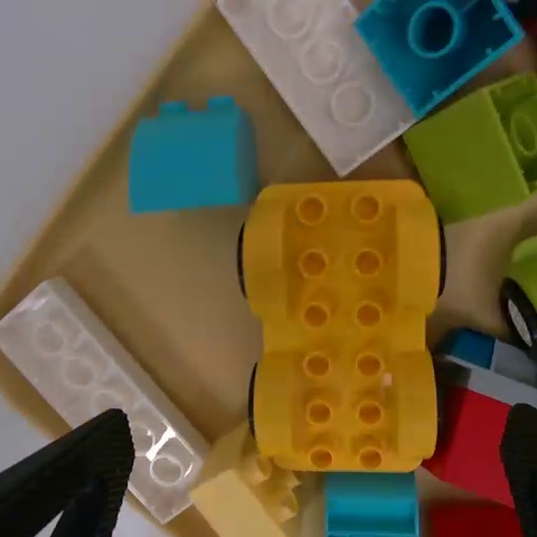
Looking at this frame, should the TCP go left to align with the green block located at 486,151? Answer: no
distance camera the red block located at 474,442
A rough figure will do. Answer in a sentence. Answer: From where the picture was taken, the red block located at 474,442 is about 6 in away.
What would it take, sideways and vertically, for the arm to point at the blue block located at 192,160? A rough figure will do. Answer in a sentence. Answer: The sideways and vertical offset from the gripper's axis to the blue block located at 192,160 is 1 in to the left and 2 in up.
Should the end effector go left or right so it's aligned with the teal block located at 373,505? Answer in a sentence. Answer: Relative to the end effector, the teal block located at 373,505 falls on the right.
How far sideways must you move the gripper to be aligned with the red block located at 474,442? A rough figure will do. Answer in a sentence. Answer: In the left-right direction, the red block located at 474,442 is displaced from the claw by 2 in to the right.
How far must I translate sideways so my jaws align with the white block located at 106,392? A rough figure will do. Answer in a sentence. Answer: The lateral move that lines the hand up with the white block located at 106,392 is 3 in to the left.
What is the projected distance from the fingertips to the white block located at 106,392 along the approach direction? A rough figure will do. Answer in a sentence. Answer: Moving straight along its axis, the tool tip reaches the level of the white block located at 106,392 after 2 in.
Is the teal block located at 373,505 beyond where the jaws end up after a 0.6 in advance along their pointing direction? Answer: yes
